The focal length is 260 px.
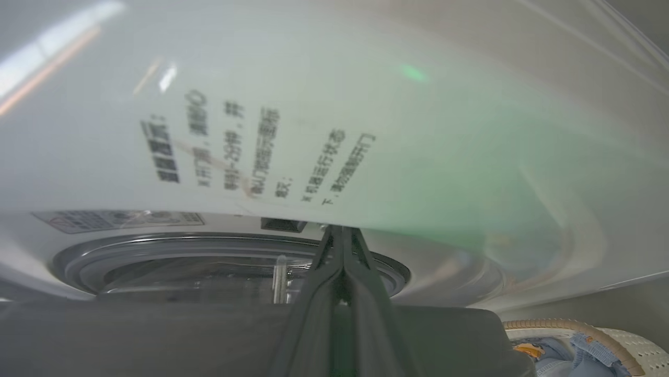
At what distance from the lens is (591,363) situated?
0.315 meters

